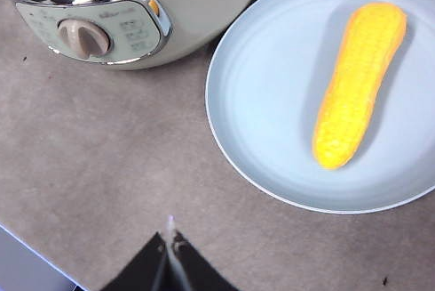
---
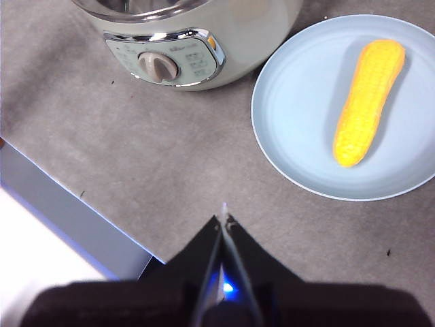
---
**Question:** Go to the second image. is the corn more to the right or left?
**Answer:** right

